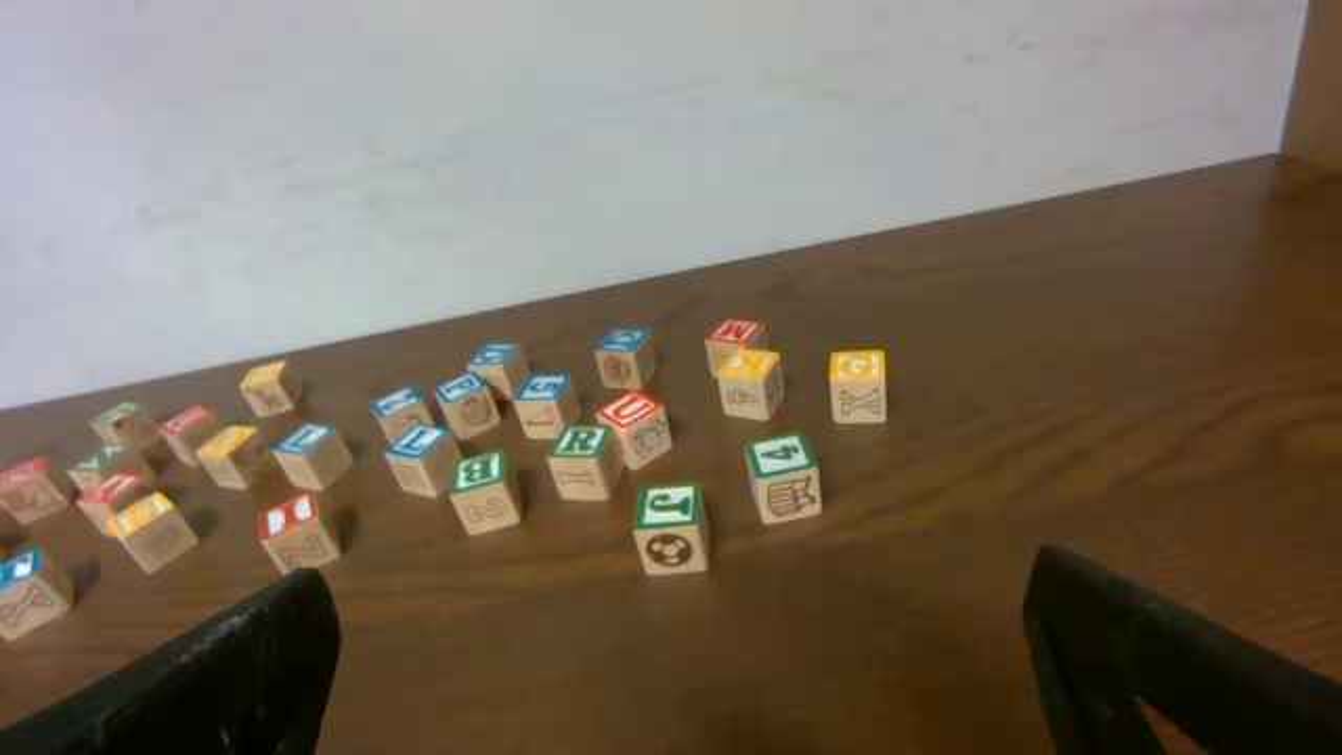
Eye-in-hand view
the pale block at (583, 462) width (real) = 4.1 cm.
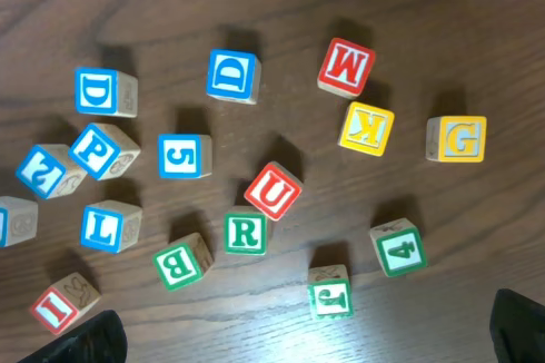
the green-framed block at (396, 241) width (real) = 3.1 cm.
